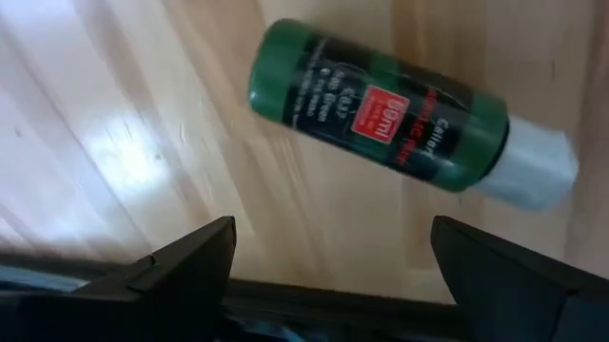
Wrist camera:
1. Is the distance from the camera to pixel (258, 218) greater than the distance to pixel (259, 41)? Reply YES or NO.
YES
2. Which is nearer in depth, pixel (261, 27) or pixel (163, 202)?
pixel (261, 27)
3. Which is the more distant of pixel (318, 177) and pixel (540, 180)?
pixel (318, 177)
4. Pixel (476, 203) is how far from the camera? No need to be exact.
about 137 millimetres
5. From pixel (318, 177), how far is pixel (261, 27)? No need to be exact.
about 71 millimetres
